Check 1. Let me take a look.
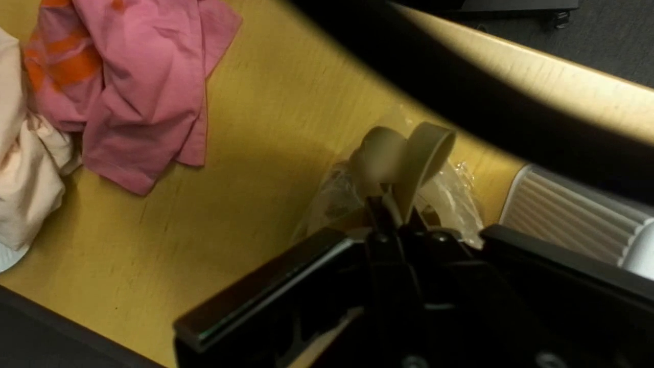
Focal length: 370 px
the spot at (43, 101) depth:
36.2 cm.
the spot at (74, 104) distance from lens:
35.8 cm.
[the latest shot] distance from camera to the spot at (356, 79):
35.4 cm.
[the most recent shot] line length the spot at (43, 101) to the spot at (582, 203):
46.1 cm.
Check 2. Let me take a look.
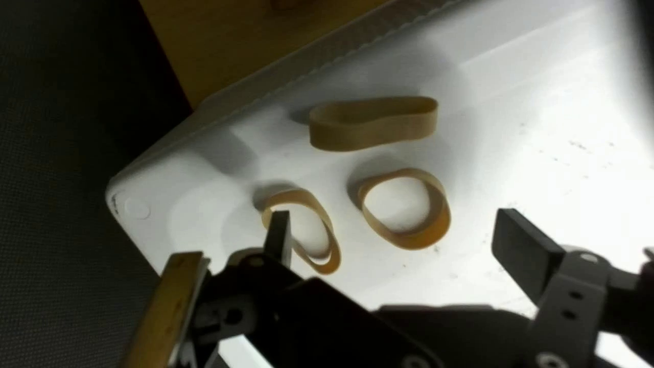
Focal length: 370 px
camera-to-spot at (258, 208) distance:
20.1 cm.
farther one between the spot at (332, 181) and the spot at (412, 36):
The spot at (332, 181).
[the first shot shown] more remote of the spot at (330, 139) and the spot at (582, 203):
The spot at (330, 139).
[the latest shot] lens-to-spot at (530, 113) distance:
16.8 cm.
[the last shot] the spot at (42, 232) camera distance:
23.1 cm.
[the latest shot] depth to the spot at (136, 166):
20.0 cm.
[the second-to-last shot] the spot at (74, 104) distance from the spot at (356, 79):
27.0 cm.
